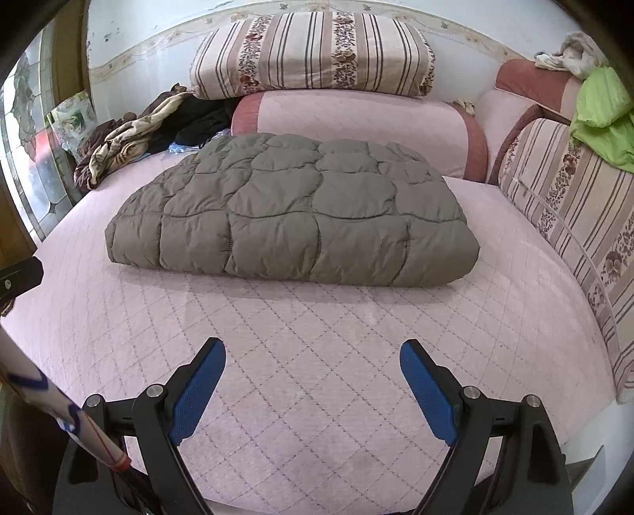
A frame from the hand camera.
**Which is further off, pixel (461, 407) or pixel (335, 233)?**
pixel (335, 233)

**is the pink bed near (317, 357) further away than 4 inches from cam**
yes

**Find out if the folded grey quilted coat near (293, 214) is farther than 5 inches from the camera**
yes

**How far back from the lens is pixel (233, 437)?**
6.8 inches

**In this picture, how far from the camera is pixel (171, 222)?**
10.2 inches

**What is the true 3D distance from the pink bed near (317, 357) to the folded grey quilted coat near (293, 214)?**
6.0 inches

